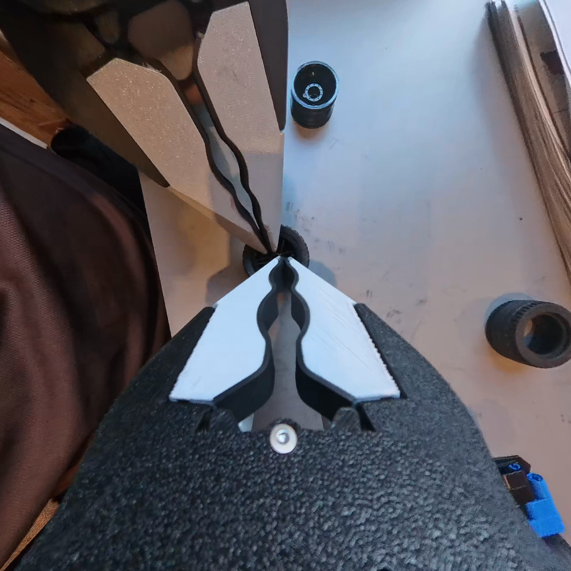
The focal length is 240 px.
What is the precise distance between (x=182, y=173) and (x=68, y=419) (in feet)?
0.58

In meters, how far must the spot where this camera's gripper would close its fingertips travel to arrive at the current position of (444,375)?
0.14

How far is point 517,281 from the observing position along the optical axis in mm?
174

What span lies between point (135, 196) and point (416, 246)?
11.36 inches

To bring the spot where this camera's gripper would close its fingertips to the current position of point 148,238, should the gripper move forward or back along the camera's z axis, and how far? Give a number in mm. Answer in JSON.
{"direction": "forward", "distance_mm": 73}

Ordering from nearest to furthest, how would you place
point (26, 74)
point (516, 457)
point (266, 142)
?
point (266, 142) → point (516, 457) → point (26, 74)

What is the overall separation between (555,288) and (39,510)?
0.38m

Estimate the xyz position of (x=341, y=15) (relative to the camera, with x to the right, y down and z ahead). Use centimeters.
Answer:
(4.0, -19.4, 17.2)

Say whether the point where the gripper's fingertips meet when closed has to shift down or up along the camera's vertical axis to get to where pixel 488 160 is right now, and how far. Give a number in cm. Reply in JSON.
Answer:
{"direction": "up", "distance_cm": 7.7}

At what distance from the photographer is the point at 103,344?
7.28 inches

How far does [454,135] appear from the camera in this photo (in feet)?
0.57

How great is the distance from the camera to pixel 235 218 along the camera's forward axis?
0.12 m

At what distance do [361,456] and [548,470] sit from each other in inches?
9.47

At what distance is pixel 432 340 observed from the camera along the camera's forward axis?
0.18 metres

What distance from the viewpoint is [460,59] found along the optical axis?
0.566 ft

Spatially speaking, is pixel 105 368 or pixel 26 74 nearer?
pixel 105 368

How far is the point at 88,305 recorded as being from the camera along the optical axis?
0.584ft

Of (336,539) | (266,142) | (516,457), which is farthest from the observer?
(516,457)

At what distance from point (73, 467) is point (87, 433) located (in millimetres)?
26

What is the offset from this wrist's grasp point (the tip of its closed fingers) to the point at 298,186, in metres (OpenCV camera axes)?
(0.010, -0.058, 0.022)

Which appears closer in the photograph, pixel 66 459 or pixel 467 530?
pixel 467 530

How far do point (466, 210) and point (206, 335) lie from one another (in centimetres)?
19.7

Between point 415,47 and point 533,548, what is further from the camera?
point 415,47

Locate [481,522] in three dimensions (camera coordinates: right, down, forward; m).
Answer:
(0.033, 0.040, 0.041)

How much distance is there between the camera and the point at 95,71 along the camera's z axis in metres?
0.08

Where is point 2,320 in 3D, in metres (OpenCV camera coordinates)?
(-0.162, 0.020, 0.138)

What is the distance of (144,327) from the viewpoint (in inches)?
8.45
